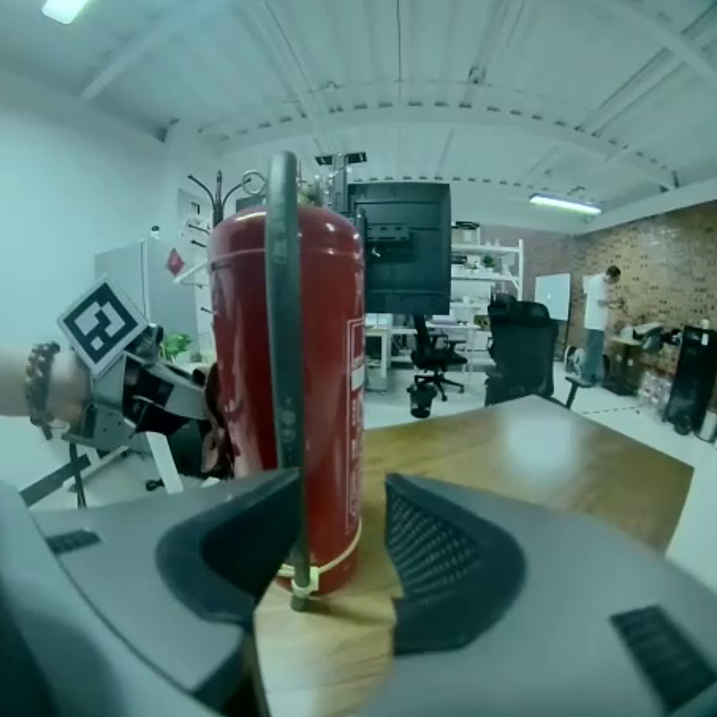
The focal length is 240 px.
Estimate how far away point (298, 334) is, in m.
0.104
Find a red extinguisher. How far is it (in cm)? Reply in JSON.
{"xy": [284, 261], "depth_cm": 9.7}
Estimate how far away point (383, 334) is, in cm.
253.8
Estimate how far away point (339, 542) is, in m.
0.200
